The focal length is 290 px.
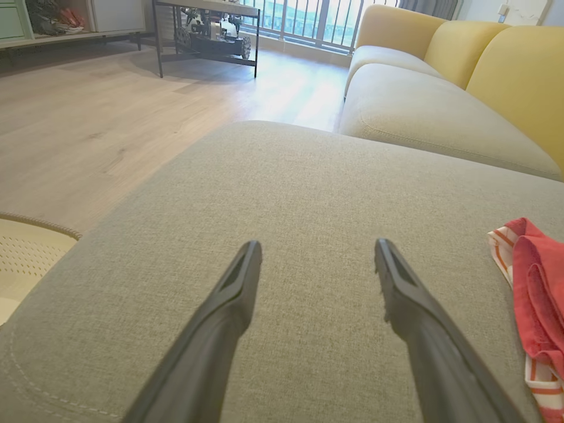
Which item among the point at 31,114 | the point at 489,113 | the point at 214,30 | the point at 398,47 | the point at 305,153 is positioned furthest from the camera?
the point at 214,30

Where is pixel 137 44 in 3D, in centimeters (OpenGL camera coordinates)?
(-122.6, 142.7, -250.7)

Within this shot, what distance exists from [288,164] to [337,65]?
3.303 m

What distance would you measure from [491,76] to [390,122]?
88.8 centimetres

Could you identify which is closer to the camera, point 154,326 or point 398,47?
point 154,326

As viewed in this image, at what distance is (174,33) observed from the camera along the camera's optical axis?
2.358 metres

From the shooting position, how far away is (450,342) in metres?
0.061

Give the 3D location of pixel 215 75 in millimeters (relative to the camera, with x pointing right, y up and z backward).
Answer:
(-476, 986, -2107)

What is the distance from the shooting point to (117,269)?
9.32 inches

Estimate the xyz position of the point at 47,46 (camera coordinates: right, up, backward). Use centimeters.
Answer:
(-172.7, 121.9, -218.1)

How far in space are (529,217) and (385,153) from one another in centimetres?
20.7

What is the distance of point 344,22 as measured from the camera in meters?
3.308

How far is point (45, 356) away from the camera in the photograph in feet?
0.634

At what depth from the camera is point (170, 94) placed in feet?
5.510

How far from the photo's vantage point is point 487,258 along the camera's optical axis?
9.84 inches

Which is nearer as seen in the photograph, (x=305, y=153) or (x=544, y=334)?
(x=544, y=334)

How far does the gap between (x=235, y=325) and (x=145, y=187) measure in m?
0.290

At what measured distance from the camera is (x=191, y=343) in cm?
6.8

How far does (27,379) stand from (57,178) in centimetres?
98.0

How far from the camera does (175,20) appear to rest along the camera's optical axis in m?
2.301

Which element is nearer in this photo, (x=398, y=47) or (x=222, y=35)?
(x=398, y=47)

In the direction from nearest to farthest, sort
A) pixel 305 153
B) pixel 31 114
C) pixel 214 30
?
pixel 305 153 < pixel 31 114 < pixel 214 30

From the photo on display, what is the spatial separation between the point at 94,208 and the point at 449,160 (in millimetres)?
928
